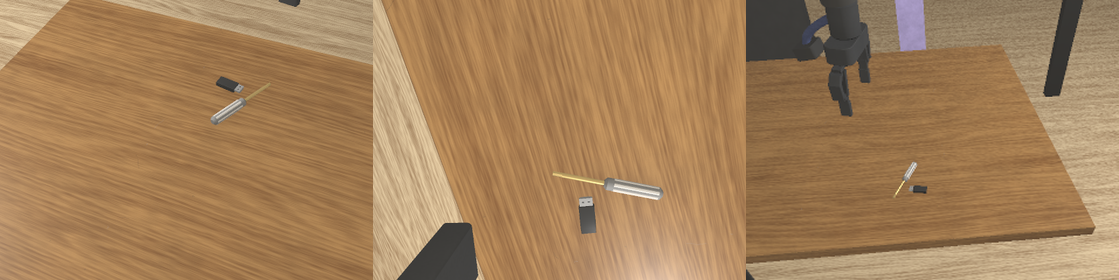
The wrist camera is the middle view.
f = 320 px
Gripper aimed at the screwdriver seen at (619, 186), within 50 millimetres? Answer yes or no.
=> No
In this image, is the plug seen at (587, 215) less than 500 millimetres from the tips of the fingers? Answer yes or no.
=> Yes
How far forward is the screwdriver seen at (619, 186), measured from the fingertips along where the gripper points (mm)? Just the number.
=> 213
